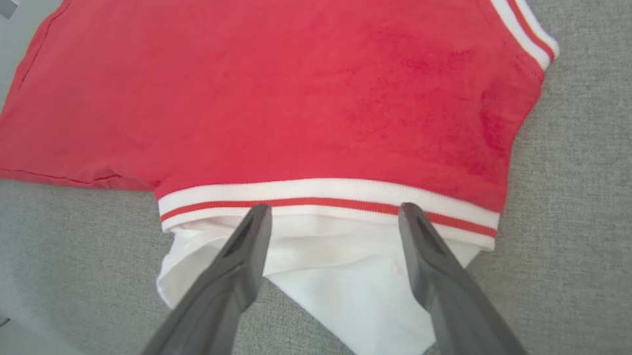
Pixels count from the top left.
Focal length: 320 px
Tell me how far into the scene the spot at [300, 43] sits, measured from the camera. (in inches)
7.0in.
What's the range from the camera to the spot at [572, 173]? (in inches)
4.3in.
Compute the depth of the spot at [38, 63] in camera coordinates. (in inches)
12.2in.
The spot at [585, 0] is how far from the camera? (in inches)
4.9in.
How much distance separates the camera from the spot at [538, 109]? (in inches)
4.7in.
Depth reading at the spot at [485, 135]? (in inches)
4.7in.
